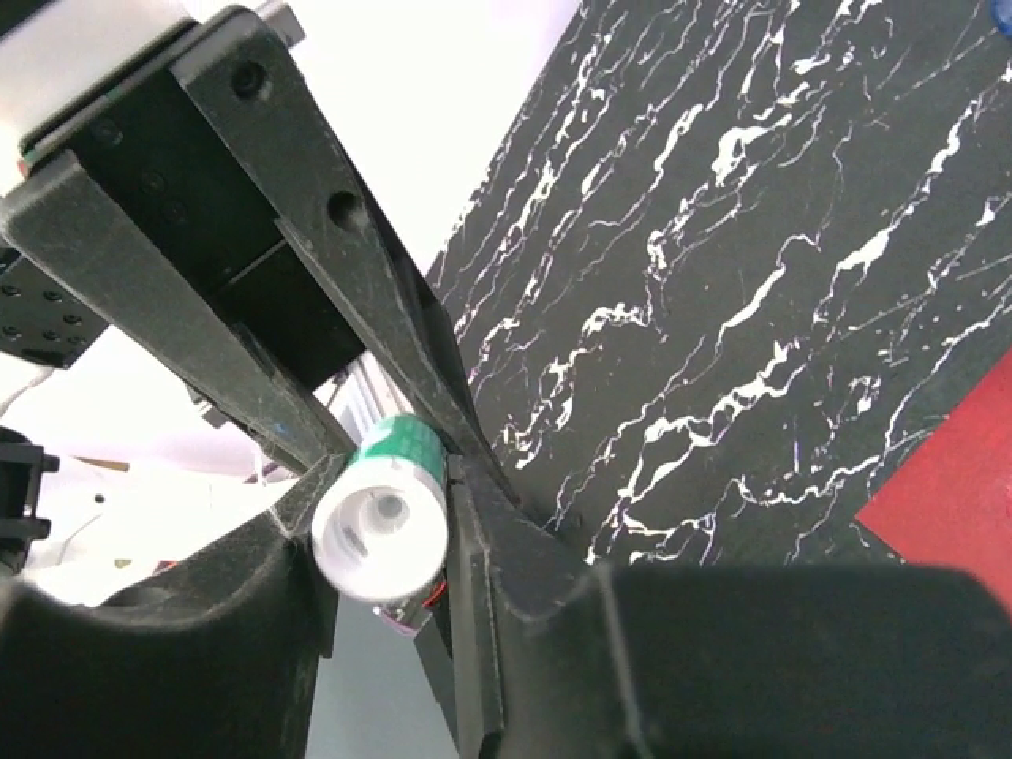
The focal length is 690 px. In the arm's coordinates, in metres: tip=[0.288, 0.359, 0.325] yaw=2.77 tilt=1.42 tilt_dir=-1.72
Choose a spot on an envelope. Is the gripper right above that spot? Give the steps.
Envelope: at (984, 509)
Where the gripper would land: (958, 580)
Gap right in the image: about 0.019 m
Gap up in the image: about 0.028 m
Image right, in the arm's axes = (cos(yaw), sin(yaw)) = (cos(2.77), sin(2.77)) = (-0.932, 0.363)
Image up, in the arm's axes = (-sin(yaw), cos(yaw)) = (-0.363, -0.932)
Move = gap right * image right + gap up * image up = 0.019 * (-0.932, 0.363) + 0.028 * (-0.363, -0.932) = (-0.028, -0.019) m
New position = tip + move = (0.288, 0.359) + (-0.028, -0.019) = (0.260, 0.340) m
Distance to move = sqrt((-0.028)^2 + (-0.019)^2) = 0.034 m
Lined up (within 0.02 m)? 0.034 >= 0.02, so no
